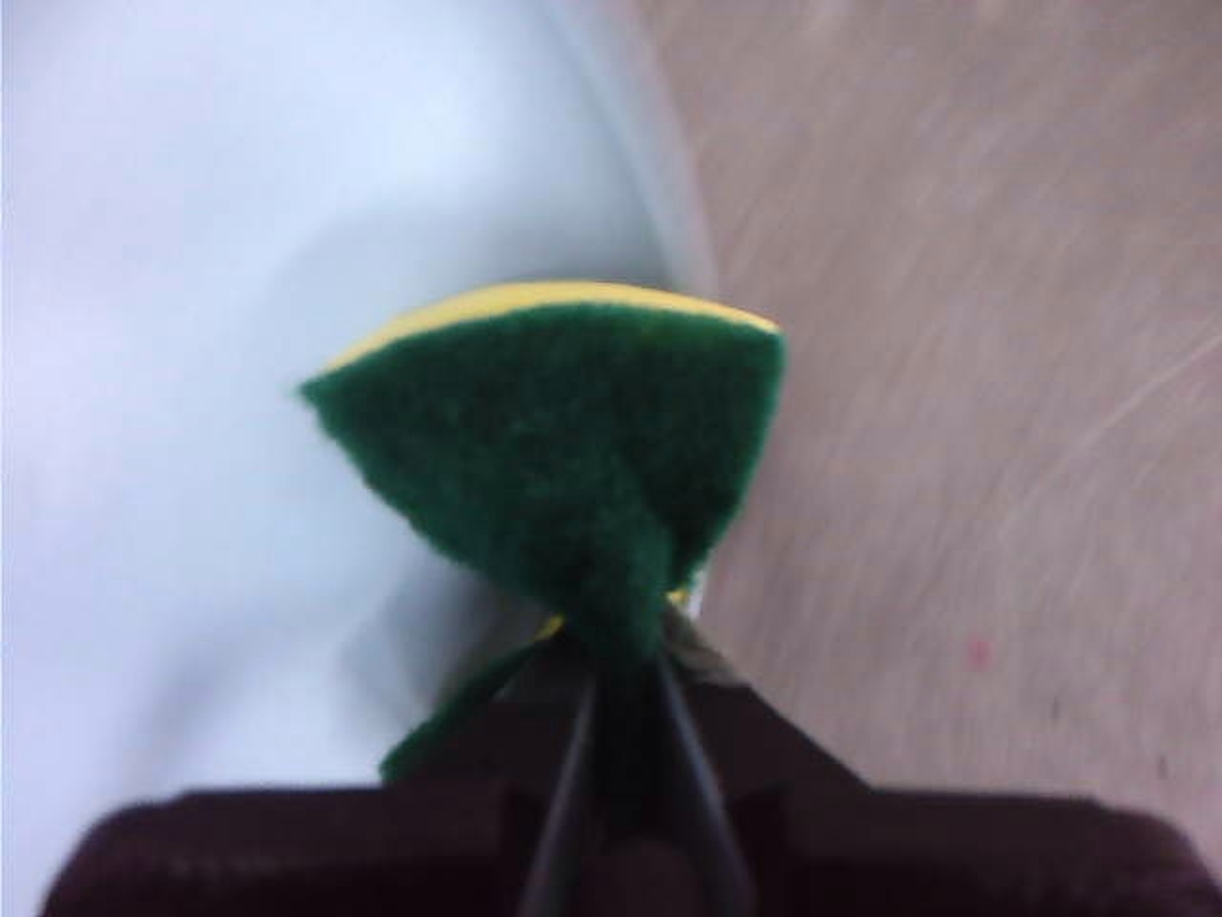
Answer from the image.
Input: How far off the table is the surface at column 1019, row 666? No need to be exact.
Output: approximately 0 cm
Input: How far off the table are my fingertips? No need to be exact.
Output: approximately 14 cm
